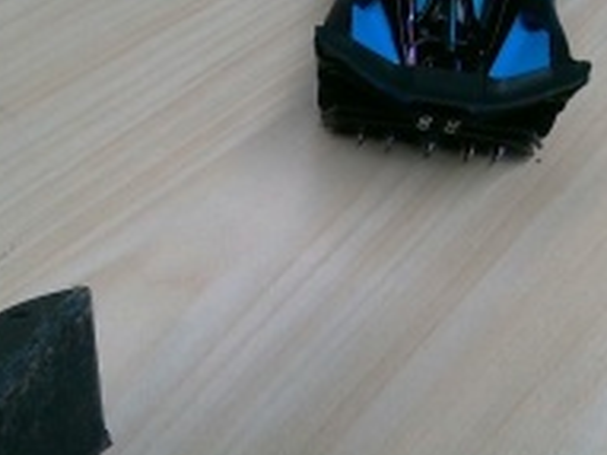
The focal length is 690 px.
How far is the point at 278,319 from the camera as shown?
0.533ft

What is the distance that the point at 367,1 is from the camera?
0.191 metres

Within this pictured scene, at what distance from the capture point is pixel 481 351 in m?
0.158

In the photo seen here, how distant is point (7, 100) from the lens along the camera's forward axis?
8.23 inches

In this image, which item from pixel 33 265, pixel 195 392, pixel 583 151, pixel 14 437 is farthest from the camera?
pixel 583 151

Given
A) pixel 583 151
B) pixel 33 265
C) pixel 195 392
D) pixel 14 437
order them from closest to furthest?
pixel 14 437 → pixel 195 392 → pixel 33 265 → pixel 583 151

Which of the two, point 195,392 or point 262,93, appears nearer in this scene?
point 195,392

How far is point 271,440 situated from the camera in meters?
0.144

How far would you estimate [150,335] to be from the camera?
0.159 meters

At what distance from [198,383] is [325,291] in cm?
3.8

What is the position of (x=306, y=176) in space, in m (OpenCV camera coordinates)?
(0.001, -0.014, 0.191)

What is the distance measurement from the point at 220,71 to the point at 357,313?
0.096 metres

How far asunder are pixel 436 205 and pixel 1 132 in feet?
0.408

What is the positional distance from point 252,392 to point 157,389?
2.1 cm

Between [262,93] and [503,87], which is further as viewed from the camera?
[262,93]

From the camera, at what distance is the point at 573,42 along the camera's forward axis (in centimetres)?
22.9

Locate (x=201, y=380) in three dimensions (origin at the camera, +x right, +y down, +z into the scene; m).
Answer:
(-0.023, 0.034, 0.152)

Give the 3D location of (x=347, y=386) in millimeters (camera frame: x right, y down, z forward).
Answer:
(10, 36, 152)

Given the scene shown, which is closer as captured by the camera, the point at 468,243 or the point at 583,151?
the point at 468,243

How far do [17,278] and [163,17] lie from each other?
10.7 cm

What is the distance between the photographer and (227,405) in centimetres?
14.9

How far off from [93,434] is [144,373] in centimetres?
6.3

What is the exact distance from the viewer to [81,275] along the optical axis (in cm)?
17.0
